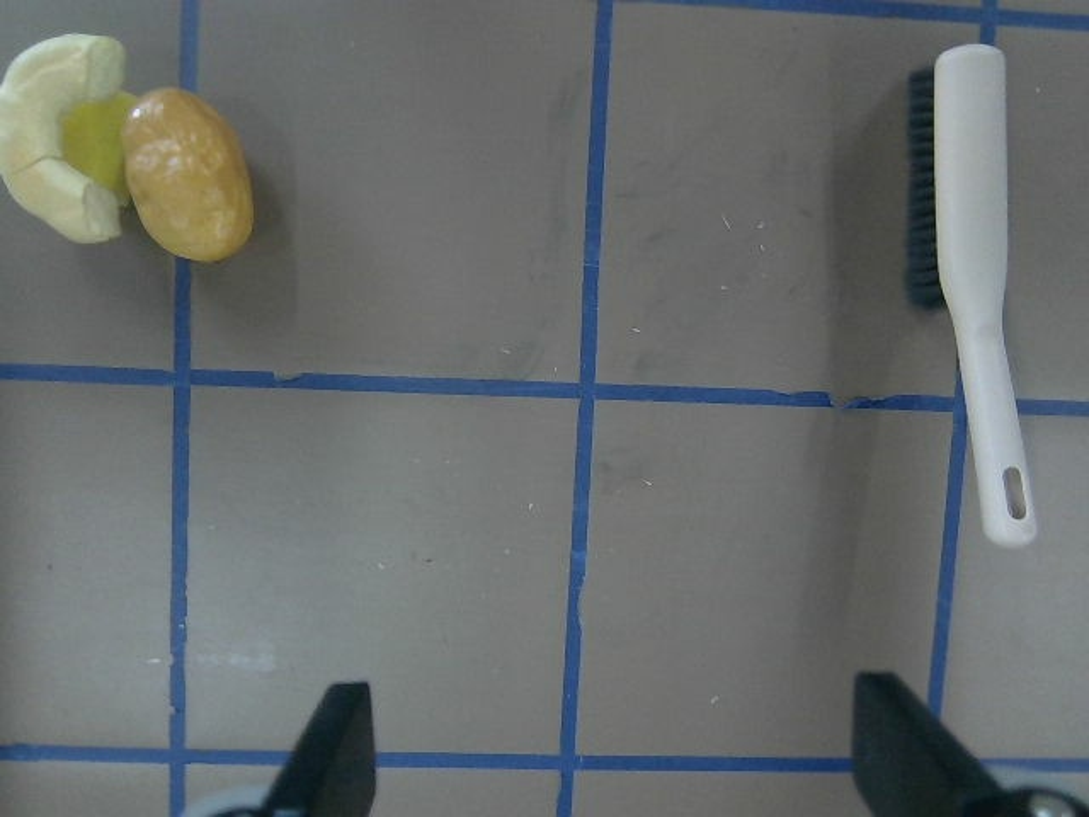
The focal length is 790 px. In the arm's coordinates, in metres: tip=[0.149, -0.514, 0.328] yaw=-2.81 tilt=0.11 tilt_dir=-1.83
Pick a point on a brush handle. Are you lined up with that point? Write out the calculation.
Brush handle: pixel (970, 72)
Where the gripper would land: (542, 496)
Gap right in the image ≈ 0.237 m
Gap up in the image ≈ 0.233 m
Image right, in the arm's axes = (cos(yaw), sin(yaw)) = (cos(-2.81), sin(-2.81)) = (-0.946, -0.326)
Image up, in the arm's axes = (-sin(yaw), cos(yaw)) = (0.326, -0.946)
Move = gap right · image right + gap up · image up = 0.237 · (-0.946, -0.326) + 0.233 · (0.326, -0.946) = (-0.148, -0.298) m
Goal = tip + move = (0.149, -0.514) + (-0.148, -0.298) = (0.001, -0.812) m
Distance to move = √((-0.148)² + (-0.298)²) = 0.333 m
Lined up (within 0.02 m)? 0.333 ≥ 0.02, so no
